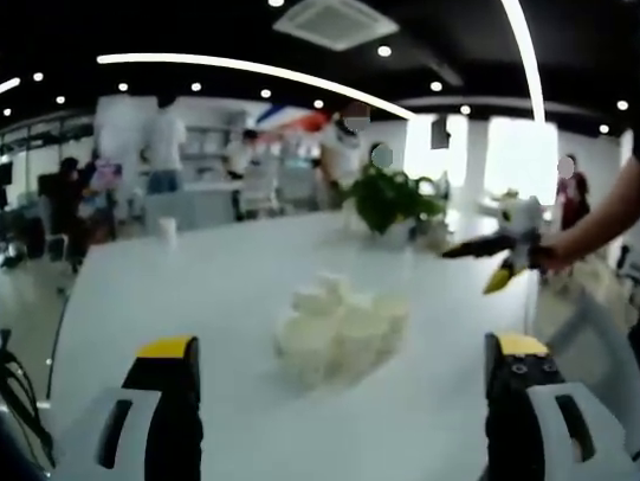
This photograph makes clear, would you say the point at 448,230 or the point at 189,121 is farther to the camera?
the point at 189,121

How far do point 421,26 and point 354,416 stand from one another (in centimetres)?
345.4

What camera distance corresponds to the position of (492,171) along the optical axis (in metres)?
4.327

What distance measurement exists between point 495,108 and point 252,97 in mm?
5399

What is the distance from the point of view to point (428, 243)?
89.6 cm

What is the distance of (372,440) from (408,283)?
0.454m

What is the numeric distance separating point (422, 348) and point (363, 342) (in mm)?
154

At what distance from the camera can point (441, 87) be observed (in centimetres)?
379.9

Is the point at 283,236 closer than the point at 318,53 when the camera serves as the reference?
Yes

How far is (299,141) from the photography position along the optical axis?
579.8 centimetres

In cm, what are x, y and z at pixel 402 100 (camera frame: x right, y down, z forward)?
(182.9, -314.6, 483.1)

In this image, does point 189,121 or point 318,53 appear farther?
point 189,121

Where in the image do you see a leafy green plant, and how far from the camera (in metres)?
(387, 198), 0.822 metres

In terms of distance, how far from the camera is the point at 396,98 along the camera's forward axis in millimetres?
4917

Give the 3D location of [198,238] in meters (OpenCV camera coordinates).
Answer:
(-0.475, -0.003, 0.903)

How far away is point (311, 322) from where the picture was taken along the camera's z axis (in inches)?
13.07

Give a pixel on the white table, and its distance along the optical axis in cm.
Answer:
(227, 295), 53.4 cm

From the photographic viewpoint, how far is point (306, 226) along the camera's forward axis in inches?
45.15

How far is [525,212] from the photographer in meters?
0.307
